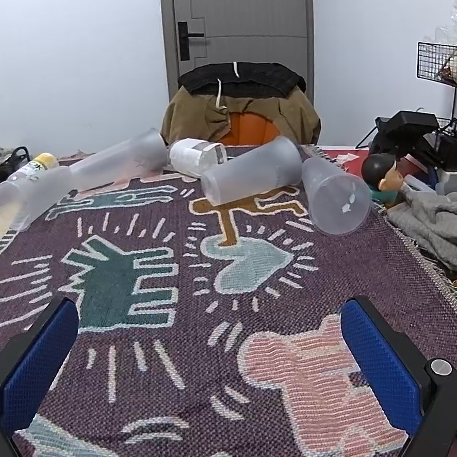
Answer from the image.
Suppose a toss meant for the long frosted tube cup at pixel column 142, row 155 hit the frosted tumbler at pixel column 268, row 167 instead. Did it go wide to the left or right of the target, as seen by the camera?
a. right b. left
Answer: a
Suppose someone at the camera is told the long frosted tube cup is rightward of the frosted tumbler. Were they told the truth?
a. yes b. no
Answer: b
